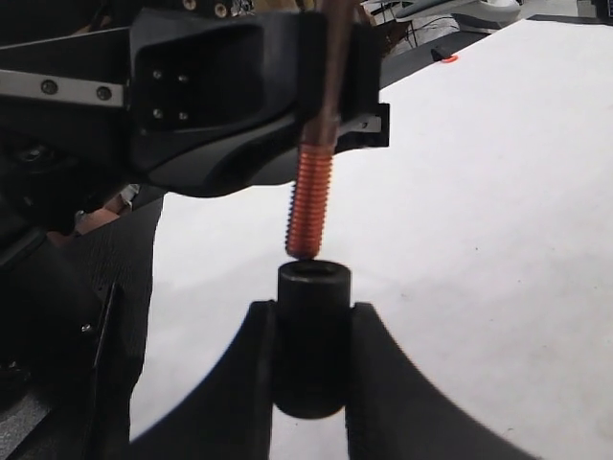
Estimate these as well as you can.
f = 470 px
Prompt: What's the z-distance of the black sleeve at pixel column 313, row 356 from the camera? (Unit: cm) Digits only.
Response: 10.7

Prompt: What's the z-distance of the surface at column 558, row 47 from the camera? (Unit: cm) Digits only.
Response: 58.2

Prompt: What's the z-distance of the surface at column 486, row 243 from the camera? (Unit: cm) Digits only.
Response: 34.1

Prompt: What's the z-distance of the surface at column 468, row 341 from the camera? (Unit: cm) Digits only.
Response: 27.7

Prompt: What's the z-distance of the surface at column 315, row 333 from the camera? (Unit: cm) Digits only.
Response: 10.7

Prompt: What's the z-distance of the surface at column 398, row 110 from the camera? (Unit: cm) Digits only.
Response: 60.9

